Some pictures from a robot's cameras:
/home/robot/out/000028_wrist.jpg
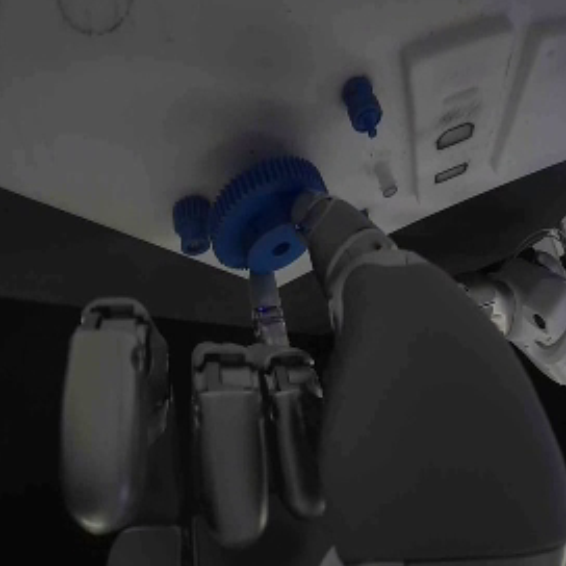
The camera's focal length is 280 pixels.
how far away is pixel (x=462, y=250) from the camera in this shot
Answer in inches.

Looks like 15 inches.

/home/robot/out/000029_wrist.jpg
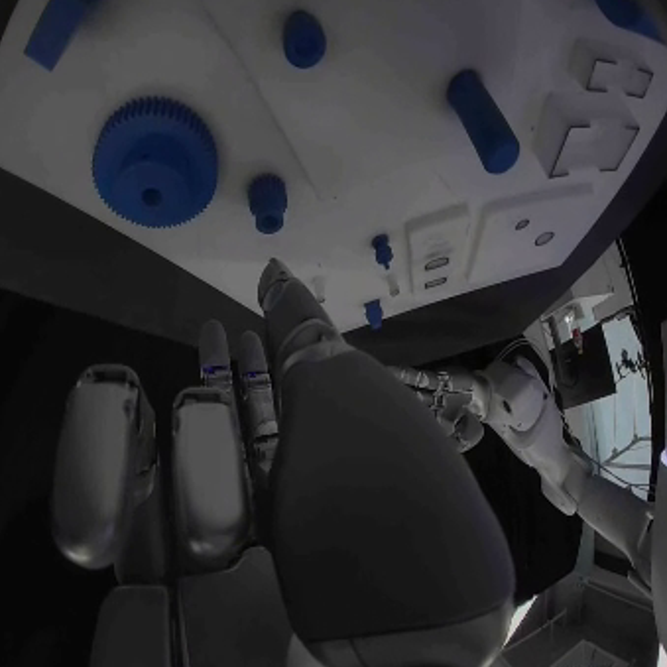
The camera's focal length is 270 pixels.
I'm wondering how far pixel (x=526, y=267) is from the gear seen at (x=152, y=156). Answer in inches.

Approximately 14 inches.

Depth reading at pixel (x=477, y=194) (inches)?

Looks like 7 inches.

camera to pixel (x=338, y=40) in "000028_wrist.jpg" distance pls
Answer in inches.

The depth is 4 inches.

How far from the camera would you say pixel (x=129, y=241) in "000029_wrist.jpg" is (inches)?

I'd estimate 6 inches.

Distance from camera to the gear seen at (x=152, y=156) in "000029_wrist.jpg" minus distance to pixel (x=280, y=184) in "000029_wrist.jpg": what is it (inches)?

Just about -2 inches.

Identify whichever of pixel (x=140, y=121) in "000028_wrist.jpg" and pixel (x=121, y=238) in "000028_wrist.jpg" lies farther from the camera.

Looks like pixel (x=121, y=238) in "000028_wrist.jpg".

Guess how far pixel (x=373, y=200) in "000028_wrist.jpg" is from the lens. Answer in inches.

Estimated at 8 inches.

